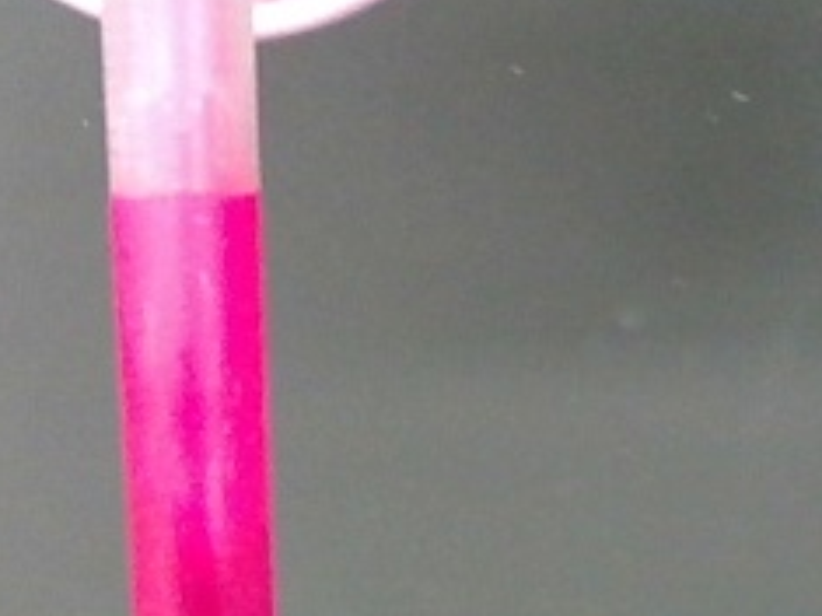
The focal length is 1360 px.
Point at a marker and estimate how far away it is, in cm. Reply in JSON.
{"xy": [194, 509], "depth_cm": 13.7}
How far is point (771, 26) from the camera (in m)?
0.307
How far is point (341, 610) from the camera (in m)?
0.462
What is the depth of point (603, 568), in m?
0.440
